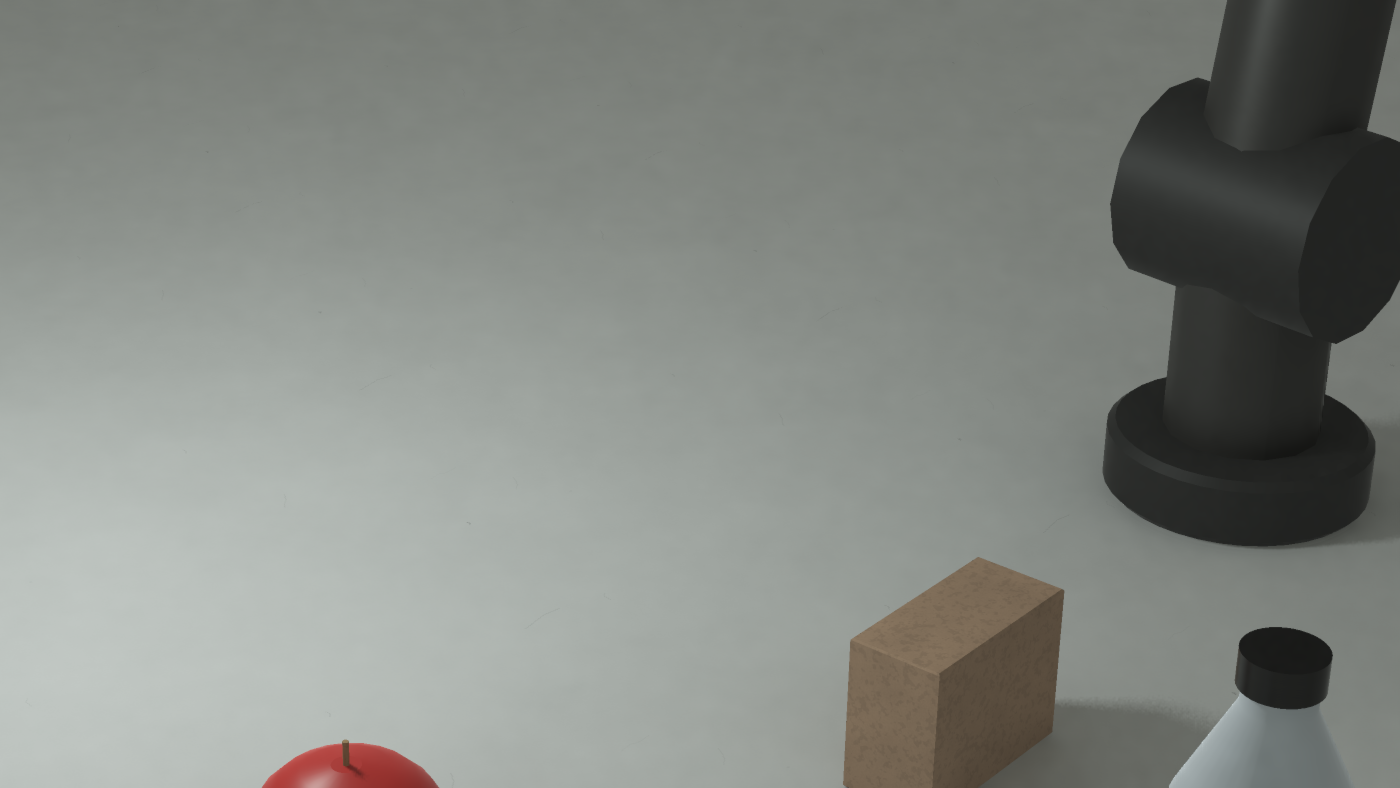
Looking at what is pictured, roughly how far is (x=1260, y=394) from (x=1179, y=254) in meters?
0.08

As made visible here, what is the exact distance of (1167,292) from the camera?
5.537ft

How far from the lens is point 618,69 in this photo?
2.02 meters

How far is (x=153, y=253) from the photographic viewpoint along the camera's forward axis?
170.9cm

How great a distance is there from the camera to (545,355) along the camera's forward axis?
159.1 cm

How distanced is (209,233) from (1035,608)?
0.71 m

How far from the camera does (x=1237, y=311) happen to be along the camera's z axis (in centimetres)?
138.5

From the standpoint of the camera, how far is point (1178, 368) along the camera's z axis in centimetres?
142.2

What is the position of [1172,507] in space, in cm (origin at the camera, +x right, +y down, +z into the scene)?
(23.1, 5.5, 141.1)

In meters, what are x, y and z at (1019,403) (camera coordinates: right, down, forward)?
(0.171, 0.005, 1.549)

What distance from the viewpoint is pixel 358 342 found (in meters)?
1.60

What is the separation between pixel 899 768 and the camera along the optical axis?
1.19 m

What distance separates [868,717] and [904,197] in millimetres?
679

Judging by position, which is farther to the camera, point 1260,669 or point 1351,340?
point 1351,340

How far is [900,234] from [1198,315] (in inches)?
15.07

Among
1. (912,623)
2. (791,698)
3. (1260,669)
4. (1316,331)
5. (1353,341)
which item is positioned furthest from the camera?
(1353,341)

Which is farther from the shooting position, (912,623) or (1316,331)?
(1316,331)
